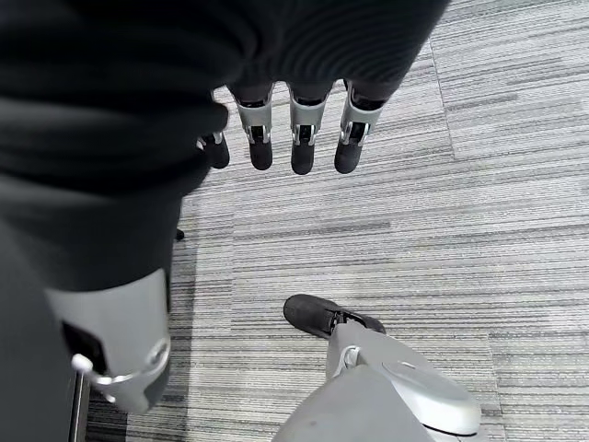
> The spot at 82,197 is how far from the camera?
55 millimeters
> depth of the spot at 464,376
454 millimeters
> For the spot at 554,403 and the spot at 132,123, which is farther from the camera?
The spot at 554,403
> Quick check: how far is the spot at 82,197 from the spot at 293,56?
58 millimeters
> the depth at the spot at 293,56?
72 millimeters
